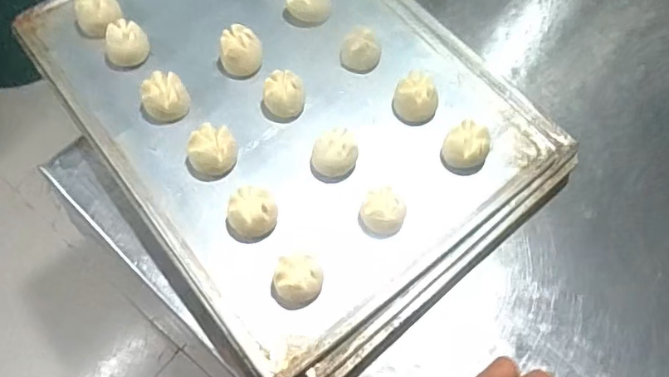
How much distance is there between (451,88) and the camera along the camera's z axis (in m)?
0.52

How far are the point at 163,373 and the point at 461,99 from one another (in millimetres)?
963

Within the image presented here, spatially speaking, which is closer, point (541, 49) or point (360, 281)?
point (360, 281)

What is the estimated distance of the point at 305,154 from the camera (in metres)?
0.49

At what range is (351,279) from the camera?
17.51 inches

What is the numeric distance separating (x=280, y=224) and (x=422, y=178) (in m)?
0.14

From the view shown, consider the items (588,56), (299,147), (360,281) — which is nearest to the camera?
(360,281)

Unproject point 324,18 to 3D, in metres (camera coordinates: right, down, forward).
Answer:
(-0.011, -0.176, 0.549)

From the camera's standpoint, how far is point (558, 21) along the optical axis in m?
0.60

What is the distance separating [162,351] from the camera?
118.7cm

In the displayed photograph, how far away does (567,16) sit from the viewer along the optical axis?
60.0cm

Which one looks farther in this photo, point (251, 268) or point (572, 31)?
point (572, 31)

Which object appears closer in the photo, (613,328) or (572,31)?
(613,328)

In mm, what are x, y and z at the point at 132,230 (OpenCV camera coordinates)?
(-188, 39, 491)

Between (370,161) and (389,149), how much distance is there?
0.073ft

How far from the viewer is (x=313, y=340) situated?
41.9 centimetres

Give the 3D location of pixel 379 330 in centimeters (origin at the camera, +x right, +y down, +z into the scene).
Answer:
(3.7, 11.7, 43.5)

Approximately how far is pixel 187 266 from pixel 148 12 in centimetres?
27.8

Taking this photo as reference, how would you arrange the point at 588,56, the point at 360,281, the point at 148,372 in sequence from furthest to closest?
the point at 148,372 → the point at 588,56 → the point at 360,281

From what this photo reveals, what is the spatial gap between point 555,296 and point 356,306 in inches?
7.33

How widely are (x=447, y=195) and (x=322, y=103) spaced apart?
14.9cm

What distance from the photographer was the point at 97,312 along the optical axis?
1.25 metres

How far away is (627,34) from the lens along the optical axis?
0.59m
